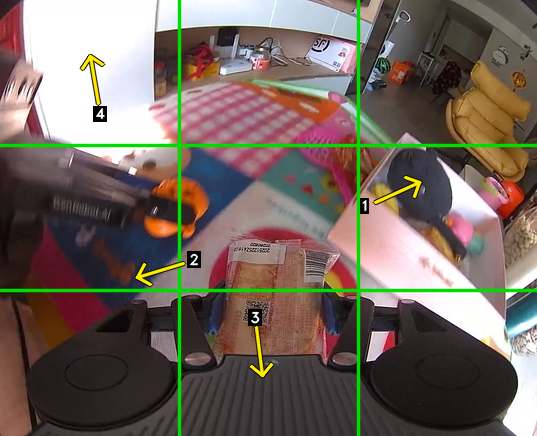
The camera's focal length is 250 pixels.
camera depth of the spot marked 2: 18.2 cm
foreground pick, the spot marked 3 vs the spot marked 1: The spot marked 3
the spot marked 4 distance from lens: 48.9 cm
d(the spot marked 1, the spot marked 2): 28.8 cm
